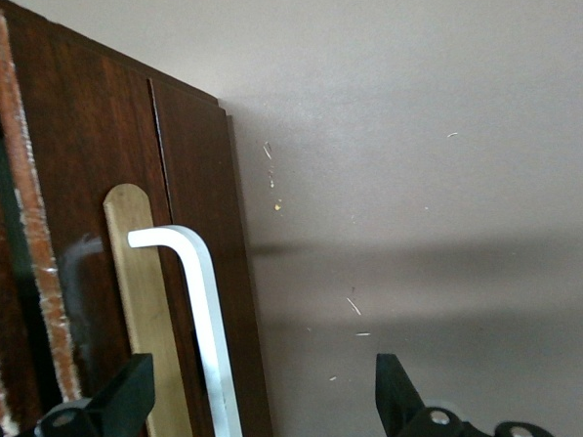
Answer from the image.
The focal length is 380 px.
Question: Find a white handle and give the pixel.
Answer: [204, 324]

Question: Is point [327, 47] more than 7 inches from where the picture was taken? (yes/no)
Answer: yes

Question: Point [113, 232] — depth, in inches?
Answer: It's about 6.1 inches away.

